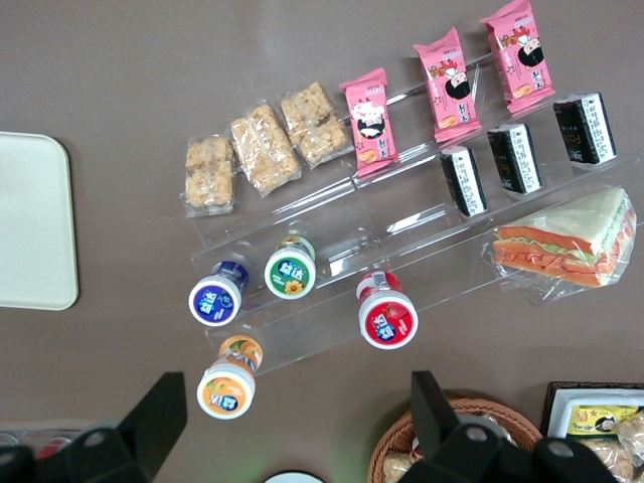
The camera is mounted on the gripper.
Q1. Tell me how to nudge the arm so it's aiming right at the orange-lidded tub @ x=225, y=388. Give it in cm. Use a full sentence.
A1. To aim the arm at the orange-lidded tub @ x=225, y=388, jog it 9.0 cm to the left and 11.9 cm down.

